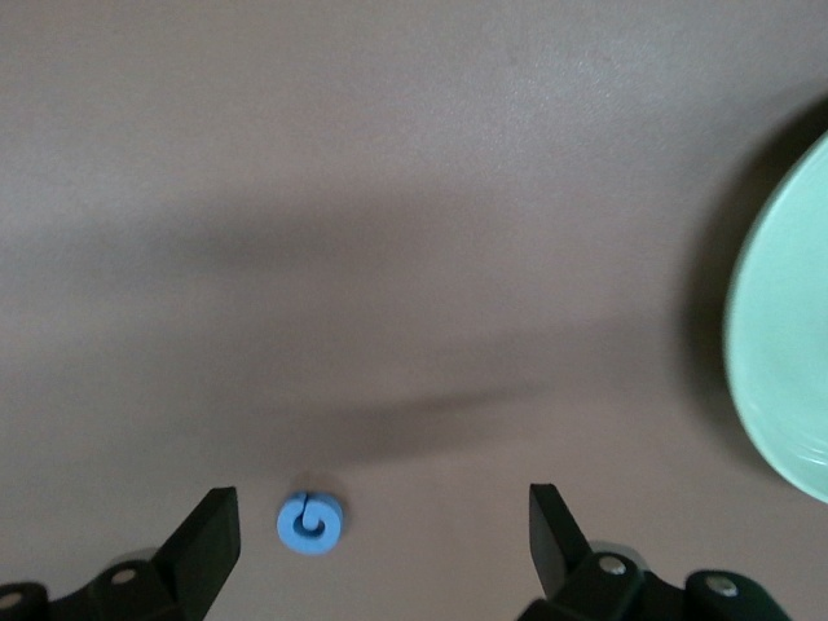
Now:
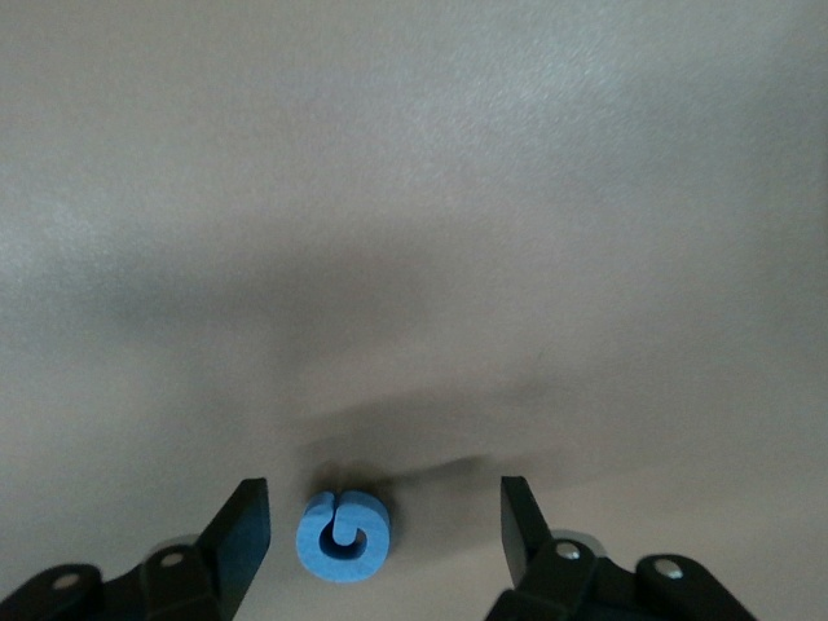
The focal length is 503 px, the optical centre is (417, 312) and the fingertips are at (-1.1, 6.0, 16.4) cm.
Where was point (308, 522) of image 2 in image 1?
[286, 511]
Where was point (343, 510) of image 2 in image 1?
[312, 506]
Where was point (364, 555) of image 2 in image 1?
[324, 537]
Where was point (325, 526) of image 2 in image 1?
[297, 516]
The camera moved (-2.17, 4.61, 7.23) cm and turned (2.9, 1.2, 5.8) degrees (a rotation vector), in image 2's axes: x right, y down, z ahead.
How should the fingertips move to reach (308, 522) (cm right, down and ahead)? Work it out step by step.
Match in image 1: (286, 511)
Lens distortion: small
Corrected for the turn = (286, 511) rotated by (-2.9, -1.2, -5.8) degrees = (294, 555)
Disparity in y = 555 − 522 = 33 px
Pixels from centre = 555 − 312 = 243 px
Depth = (focal length × move down − pixels from centre × move ahead) ÷ disparity = (503 × 4.61 − 243 × 7.23) ÷ 33 = (2318.83 − 1756.89) ÷ 33 = 561.94 ÷ 33 = 17.0 cm
Right of the camera = (x − centre x) × depth ÷ focal length = (308 − 417) × 17.0 ÷ 503 = -3.7 cm
Down from the camera = (y − centre y) × depth ÷ focal length = (522 − 312) × 17.0 ÷ 503 = 7.1 cm
Offset = (right, down, depth) − fingertips = (-3.7, 7.1, 17.0) − (-1.1, 6.0, 16.4) = (-2.6, 1.1, 0.6) cm
Is that point where the fingertips would close? maybe
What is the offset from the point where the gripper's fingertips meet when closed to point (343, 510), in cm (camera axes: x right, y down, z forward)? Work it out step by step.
Match in image 1: (312, 506)
Lens distortion: small
Corrected for the turn = (312, 506) rotated by (-2.9, -1.2, -5.8) degrees = (321, 547)
Disparity in y = 547 − 510 = 37 px
Pixels from centre = 547 − 312 = 235 px
Depth = (focal length × move down − pixels from centre × move ahead) ÷ disparity = (503 × 4.61 − 235 × 7.23) ÷ 37 = (2318.83 − 1699.05) ÷ 37 = 619.78 ÷ 37 = 16.8 cm
Right of the camera = (x − centre x) × depth ÷ focal length = (343 − 417) × 16.8 ÷ 503 = -2.5 cm
Down from the camera = (y − centre y) × depth ÷ focal length = (510 − 312) × 16.8 ÷ 503 = 6.6 cm
Offset = (right, down, depth) − fingertips = (-2.5, 6.6, 16.8) − (-1.1, 6.0, 16.4) = (-1.4, 0.6, 0.4) cm
Is that point where the fingertips would close? yes
